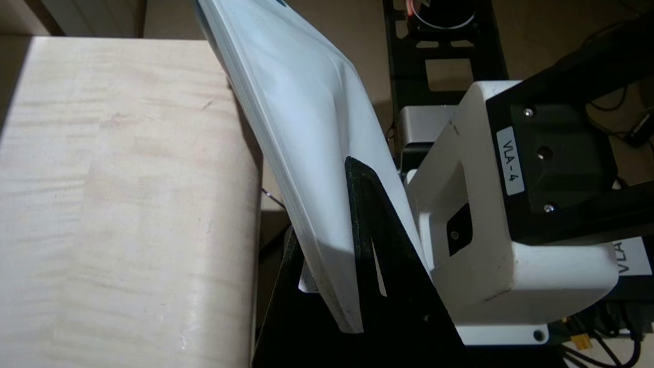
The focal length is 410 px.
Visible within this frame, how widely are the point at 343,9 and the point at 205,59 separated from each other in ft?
3.622

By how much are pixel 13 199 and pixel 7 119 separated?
74mm

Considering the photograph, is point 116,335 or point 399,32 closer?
point 116,335

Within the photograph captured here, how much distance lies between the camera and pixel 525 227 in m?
0.221

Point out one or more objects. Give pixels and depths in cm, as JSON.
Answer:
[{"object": "pale wooden ledge", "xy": [92, 216], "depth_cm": 29.9}]

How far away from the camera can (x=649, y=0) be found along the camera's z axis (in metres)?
1.510

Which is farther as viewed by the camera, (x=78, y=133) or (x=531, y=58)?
(x=531, y=58)

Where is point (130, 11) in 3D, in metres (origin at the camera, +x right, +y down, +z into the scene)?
(-0.584, -0.513, 1.176)

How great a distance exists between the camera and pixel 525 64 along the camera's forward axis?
134.9 centimetres

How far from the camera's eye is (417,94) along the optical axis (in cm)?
52.3

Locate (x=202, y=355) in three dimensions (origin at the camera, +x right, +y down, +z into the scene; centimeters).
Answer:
(-8.5, 11.7, 27.4)

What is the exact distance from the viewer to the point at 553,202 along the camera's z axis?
0.723 feet

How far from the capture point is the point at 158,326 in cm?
27.6

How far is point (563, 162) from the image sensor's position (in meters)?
0.224

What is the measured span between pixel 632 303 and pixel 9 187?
22.80 inches

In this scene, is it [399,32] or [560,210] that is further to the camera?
[399,32]

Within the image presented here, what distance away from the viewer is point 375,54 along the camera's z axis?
4.248ft

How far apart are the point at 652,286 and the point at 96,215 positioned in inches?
20.28
